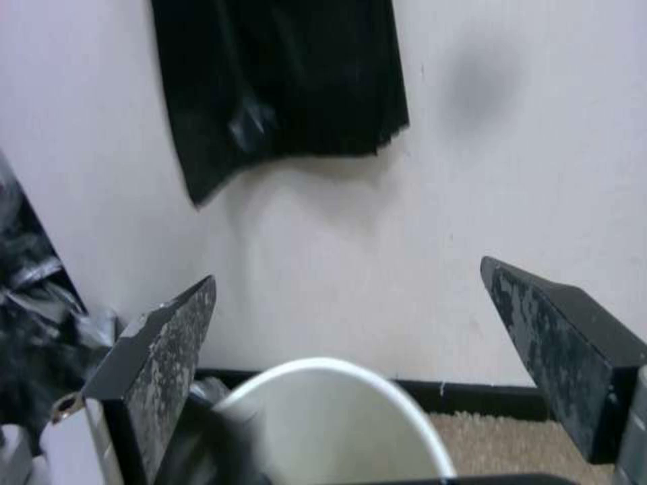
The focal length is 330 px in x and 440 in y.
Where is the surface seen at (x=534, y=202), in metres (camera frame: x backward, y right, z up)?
(-0.439, 0.285, 0.040)

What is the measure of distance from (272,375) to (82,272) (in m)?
0.58

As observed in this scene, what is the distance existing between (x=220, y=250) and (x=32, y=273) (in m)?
0.45

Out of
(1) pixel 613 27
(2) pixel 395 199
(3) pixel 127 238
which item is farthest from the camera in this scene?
(3) pixel 127 238

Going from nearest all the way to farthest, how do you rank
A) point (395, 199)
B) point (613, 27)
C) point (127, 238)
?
point (613, 27)
point (395, 199)
point (127, 238)

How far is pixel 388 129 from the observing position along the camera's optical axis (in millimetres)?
398

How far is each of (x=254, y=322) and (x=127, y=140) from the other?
0.34 m

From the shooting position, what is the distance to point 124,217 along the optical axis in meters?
0.62

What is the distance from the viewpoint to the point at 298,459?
16.49 inches

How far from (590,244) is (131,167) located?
0.71 metres

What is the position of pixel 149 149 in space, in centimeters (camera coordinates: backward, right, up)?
(-54.1, -28.6, 11.4)

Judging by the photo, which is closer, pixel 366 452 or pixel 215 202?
pixel 366 452

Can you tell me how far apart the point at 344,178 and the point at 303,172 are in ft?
0.21

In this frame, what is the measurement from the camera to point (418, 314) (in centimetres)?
56.8

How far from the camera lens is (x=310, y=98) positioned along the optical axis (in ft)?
1.31

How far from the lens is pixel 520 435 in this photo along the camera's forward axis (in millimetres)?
537

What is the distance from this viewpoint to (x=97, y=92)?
51.6 centimetres

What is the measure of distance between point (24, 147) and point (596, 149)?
0.91 metres

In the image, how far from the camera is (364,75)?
37.3cm

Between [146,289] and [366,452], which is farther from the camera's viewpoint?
[146,289]

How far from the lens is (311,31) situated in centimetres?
36.5

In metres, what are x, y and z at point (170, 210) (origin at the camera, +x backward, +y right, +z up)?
(-0.590, -0.274, 0.043)

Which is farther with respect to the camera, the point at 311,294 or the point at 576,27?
the point at 311,294
